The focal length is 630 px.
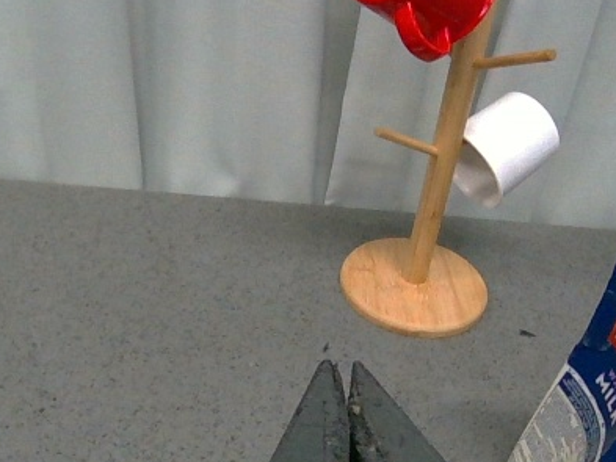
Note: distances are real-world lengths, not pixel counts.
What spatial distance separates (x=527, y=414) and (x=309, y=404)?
16.49 inches

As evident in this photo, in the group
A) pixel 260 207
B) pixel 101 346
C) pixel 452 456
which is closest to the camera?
pixel 452 456

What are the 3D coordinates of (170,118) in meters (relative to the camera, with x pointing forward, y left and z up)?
(0.639, 0.141, 0.114)

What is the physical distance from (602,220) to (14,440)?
610mm

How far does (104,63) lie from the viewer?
597mm

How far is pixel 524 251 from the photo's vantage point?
2.110 feet

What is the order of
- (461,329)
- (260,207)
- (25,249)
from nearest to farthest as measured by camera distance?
1. (461,329)
2. (25,249)
3. (260,207)

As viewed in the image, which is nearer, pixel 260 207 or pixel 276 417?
pixel 276 417

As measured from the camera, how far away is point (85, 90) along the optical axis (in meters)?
0.611

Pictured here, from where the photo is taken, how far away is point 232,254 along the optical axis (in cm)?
58.7

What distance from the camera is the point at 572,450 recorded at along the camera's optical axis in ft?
1.085

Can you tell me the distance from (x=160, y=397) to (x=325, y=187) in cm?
31.6

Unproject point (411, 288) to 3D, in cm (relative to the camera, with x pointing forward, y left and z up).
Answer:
(54.9, -8.9, -5.1)

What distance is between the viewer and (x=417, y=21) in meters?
0.379

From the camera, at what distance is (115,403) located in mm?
422

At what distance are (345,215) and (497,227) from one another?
0.162 m

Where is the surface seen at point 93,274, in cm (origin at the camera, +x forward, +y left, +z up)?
(54.1, 18.9, -3.9)

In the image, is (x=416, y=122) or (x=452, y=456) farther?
(x=416, y=122)

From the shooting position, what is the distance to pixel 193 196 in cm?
67.0

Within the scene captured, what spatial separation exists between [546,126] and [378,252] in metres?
0.181

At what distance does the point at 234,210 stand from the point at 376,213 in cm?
15.1

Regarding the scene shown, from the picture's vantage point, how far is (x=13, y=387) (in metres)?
0.424

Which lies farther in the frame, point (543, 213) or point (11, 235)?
point (543, 213)
